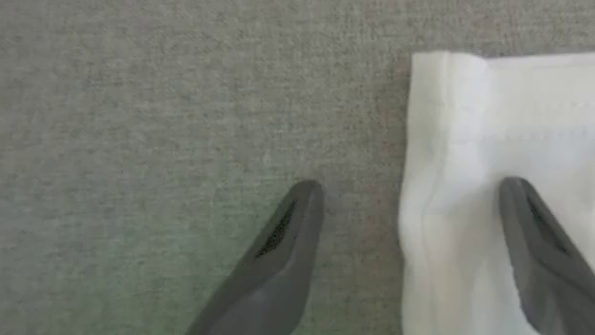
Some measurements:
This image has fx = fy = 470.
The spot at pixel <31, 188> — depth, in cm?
13.1 cm
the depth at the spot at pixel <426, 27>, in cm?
11.8 cm
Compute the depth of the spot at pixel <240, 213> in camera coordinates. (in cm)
12.1 cm
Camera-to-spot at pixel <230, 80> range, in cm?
12.5 cm
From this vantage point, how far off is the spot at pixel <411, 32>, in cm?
11.9 cm
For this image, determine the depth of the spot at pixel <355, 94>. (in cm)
11.9 cm
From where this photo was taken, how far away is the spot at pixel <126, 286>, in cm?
12.4 cm
